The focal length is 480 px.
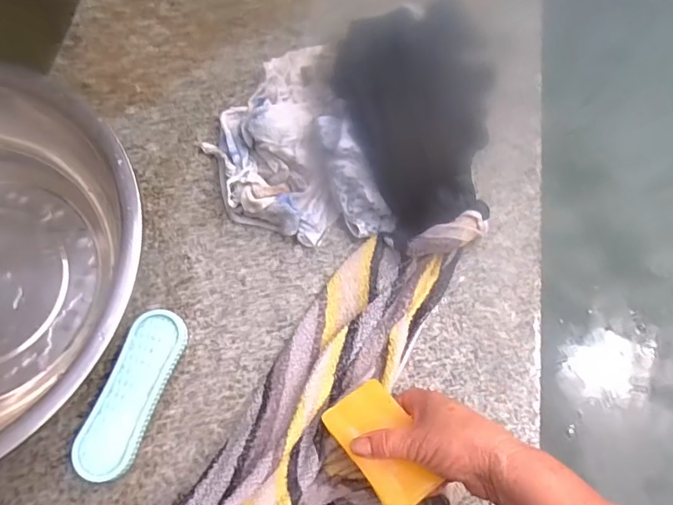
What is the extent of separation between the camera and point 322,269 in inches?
20.39

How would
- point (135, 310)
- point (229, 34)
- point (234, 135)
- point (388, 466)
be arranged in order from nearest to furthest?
point (388, 466)
point (135, 310)
point (234, 135)
point (229, 34)

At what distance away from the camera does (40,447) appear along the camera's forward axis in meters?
0.439

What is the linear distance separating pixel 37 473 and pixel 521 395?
466 millimetres

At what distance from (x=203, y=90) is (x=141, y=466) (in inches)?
16.68

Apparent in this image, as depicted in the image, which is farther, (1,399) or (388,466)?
(1,399)

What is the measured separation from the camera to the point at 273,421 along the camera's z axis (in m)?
0.437

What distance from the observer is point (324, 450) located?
17.11 inches

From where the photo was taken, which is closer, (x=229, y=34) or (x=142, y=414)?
(x=142, y=414)

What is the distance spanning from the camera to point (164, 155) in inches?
21.76

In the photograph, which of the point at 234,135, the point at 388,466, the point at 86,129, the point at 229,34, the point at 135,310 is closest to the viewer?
the point at 388,466

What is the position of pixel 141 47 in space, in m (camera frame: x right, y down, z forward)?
(-0.248, -0.260, 0.606)

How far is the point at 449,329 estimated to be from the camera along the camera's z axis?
505mm

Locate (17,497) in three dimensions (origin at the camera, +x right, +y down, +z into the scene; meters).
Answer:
(-0.287, 0.220, 0.425)

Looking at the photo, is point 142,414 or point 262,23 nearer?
point 142,414

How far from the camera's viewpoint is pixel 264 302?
0.498 m

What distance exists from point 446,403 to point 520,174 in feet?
1.017

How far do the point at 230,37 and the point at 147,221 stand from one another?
272 mm

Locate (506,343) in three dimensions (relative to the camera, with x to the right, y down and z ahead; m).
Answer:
(0.176, 0.095, 0.504)

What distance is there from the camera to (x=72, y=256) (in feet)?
1.666

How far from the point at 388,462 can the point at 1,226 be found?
46.8 cm

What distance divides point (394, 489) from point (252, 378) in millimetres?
171

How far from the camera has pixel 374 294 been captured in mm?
494
